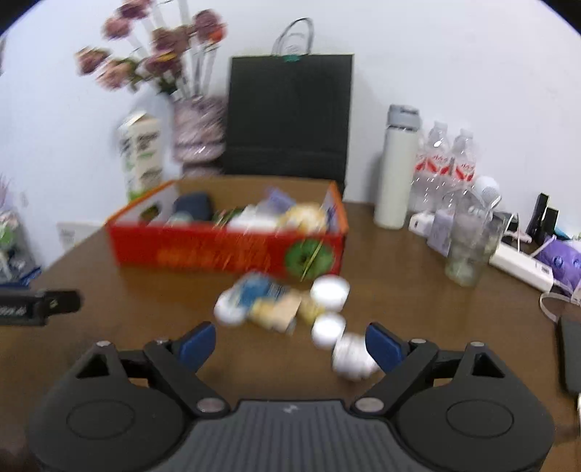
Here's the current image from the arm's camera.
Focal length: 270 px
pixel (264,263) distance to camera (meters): 0.312
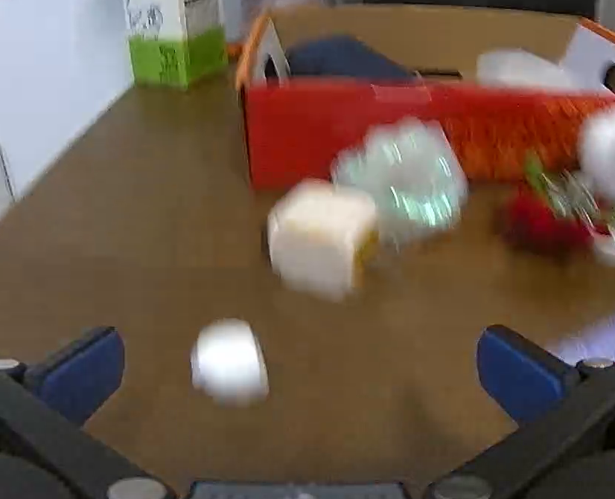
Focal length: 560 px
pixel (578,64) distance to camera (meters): 0.468
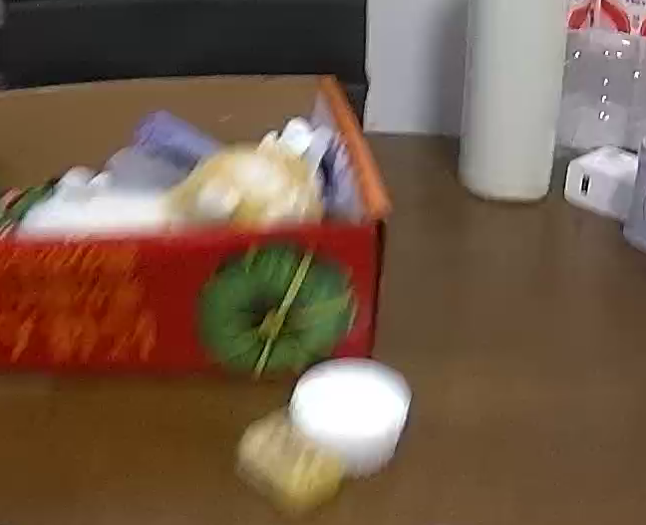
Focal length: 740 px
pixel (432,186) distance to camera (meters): 0.486
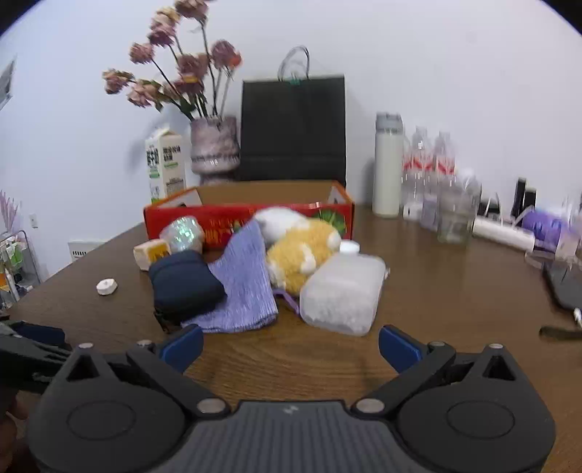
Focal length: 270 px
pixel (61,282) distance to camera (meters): 0.302
